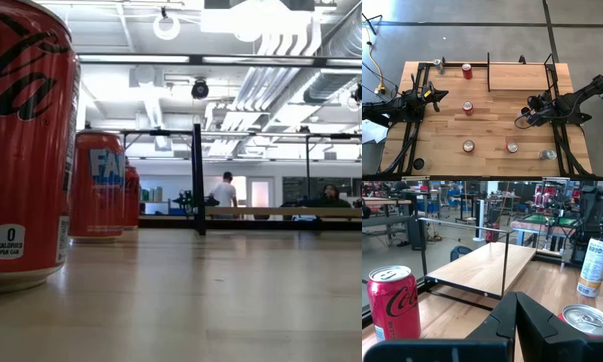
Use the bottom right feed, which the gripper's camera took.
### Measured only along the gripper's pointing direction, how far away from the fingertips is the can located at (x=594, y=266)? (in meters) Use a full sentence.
Depth-wise, along the approach, the can located at (x=594, y=266) lies in front of the fingers by 0.357 m.

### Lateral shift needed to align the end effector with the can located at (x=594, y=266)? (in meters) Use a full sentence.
The lateral offset of the can located at (x=594, y=266) from the gripper fingertips is 0.236 m right.

